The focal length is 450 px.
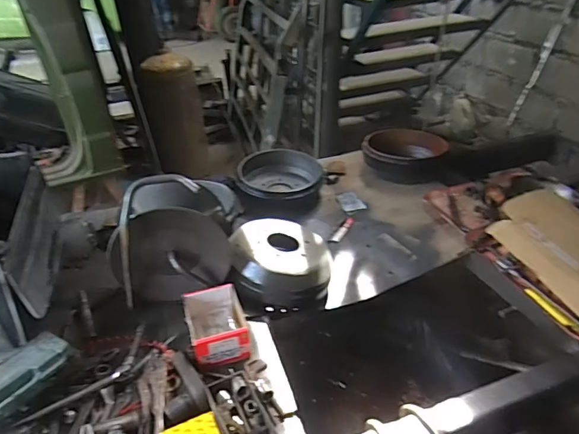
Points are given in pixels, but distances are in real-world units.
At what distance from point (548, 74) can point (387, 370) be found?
1692mm

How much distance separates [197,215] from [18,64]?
177.4cm

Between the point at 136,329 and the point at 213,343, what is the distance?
22.8cm

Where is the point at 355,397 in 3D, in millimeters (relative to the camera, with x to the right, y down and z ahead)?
(226, 625, 1567)

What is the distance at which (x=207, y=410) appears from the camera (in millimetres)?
847

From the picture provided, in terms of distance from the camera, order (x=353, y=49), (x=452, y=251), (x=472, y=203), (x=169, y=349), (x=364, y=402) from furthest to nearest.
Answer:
(x=353, y=49) > (x=364, y=402) > (x=472, y=203) > (x=452, y=251) > (x=169, y=349)

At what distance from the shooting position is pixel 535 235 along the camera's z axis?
1065mm

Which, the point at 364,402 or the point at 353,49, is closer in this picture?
the point at 364,402

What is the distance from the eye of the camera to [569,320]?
0.991 meters

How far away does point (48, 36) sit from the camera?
156.2 centimetres

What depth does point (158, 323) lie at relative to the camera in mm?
1067

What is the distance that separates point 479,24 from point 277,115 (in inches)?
48.62

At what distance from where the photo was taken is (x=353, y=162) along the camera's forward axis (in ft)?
5.536

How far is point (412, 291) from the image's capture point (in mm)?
1764

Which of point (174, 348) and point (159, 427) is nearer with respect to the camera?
point (159, 427)

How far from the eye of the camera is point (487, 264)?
118.7 centimetres

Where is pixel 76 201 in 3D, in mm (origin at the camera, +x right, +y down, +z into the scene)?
(-992, -71, 2073)

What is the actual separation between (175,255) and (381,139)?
0.917 meters

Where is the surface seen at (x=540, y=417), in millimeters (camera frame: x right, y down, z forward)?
(723, 577, 1325)

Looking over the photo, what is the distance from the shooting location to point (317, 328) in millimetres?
1727

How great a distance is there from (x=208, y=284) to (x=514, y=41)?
222.7cm

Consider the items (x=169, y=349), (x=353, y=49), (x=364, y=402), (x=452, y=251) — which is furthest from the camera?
(x=353, y=49)

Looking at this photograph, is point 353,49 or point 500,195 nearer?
point 500,195
